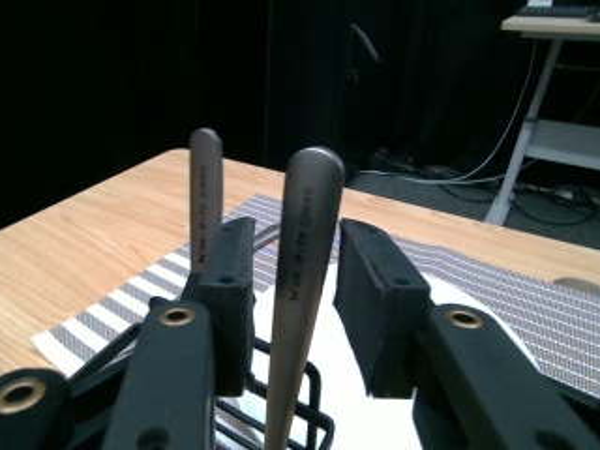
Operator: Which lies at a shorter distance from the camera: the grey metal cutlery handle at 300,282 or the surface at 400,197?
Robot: The grey metal cutlery handle at 300,282.
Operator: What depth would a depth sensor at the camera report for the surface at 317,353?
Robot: Roughly 299 millimetres.
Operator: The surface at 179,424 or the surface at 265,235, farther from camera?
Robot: The surface at 265,235.
